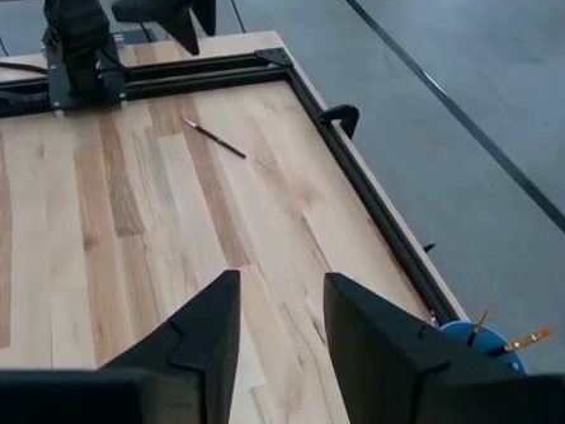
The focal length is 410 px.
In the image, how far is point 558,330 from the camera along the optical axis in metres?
1.586

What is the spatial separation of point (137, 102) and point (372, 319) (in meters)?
0.721

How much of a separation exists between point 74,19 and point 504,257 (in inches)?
69.19

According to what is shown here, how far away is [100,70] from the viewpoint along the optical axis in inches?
26.85

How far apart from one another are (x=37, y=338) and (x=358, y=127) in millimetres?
1918

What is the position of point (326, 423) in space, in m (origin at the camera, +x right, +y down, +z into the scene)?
(0.046, 0.223, 0.438)

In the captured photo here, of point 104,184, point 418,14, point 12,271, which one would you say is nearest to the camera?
point 12,271

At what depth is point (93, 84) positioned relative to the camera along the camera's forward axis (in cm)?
66.4

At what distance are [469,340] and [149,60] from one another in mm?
703

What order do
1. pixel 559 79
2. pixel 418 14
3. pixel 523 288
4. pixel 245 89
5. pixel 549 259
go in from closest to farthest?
pixel 245 89 → pixel 523 288 → pixel 549 259 → pixel 559 79 → pixel 418 14

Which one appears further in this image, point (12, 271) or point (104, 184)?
point (104, 184)

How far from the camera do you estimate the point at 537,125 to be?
239.8 cm

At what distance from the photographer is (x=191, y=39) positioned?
18.20 inches

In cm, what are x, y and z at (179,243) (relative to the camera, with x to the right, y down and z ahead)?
(-13.9, 4.2, 54.6)

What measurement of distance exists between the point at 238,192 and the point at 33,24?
2329 mm

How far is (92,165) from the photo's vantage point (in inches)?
23.84

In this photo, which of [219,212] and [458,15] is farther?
[458,15]

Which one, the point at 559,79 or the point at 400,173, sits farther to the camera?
the point at 559,79

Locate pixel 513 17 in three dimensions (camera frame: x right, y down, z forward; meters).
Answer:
(1.675, -1.422, 3.178)

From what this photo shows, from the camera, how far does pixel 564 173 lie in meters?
2.170

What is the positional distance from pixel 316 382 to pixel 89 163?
0.451m

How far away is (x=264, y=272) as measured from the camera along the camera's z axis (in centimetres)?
53.9

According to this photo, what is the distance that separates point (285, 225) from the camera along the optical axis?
59.2 cm
